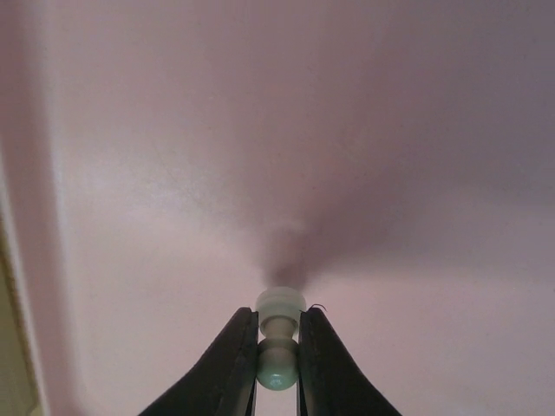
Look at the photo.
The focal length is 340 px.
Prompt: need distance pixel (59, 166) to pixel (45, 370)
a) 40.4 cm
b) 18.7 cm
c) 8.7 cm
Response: c

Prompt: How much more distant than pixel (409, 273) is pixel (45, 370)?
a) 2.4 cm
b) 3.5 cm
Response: a

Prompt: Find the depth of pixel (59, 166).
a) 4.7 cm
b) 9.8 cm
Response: b

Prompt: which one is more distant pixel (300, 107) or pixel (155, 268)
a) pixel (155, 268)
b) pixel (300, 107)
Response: a

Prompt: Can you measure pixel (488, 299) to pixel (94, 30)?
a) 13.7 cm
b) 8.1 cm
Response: a

